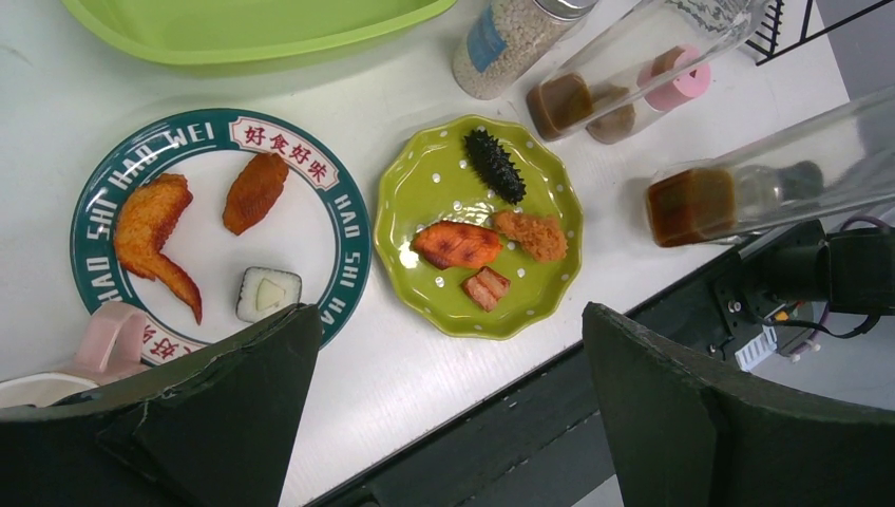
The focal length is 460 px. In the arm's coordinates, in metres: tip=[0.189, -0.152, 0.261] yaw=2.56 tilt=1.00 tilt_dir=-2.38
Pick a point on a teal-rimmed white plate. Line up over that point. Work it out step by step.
Teal-rimmed white plate: pixel (94, 200)
Going straight down, the gripper lands at: (355, 304)
Gap right in the image ≈ -0.178 m
Gap up in the image ≈ 0.070 m
Image right, in the arm's axes = (cos(yaw), sin(yaw)) = (cos(2.56), sin(2.56)) = (-0.836, 0.549)
Image up, in the arm's axes = (-sin(yaw), cos(yaw)) = (-0.549, -0.836)
Move = gap right · image right + gap up · image up = -0.178 · (-0.836, 0.549) + 0.070 · (-0.549, -0.836) = (0.110, -0.156) m
New position = tip + move = (0.189, -0.152) + (0.110, -0.156) = (0.299, -0.308) m
Length of the move = √(0.110² + (-0.156)²) = 0.191 m
Lined up already (within 0.02 m)? 0.191 ≥ 0.02, so no
